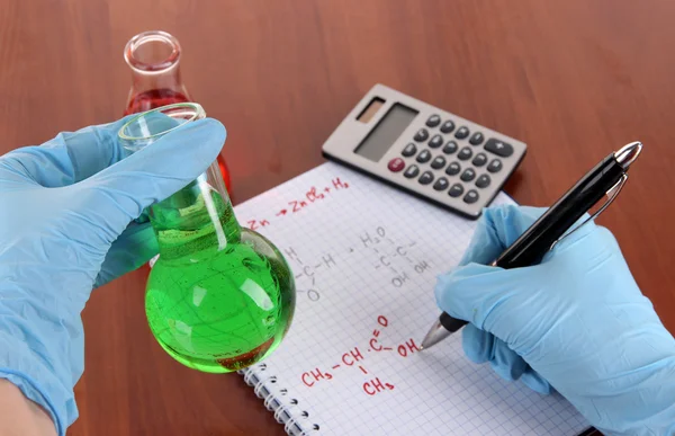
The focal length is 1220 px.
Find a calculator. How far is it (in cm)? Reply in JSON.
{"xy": [425, 151], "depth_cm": 72.3}
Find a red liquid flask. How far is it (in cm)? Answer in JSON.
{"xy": [158, 78], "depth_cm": 68.2}
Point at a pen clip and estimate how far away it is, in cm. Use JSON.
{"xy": [601, 208], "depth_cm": 61.6}
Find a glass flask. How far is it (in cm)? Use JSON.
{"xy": [210, 267], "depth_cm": 55.5}
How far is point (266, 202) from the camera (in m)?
0.714
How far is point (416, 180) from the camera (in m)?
0.714
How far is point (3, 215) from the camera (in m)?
0.583
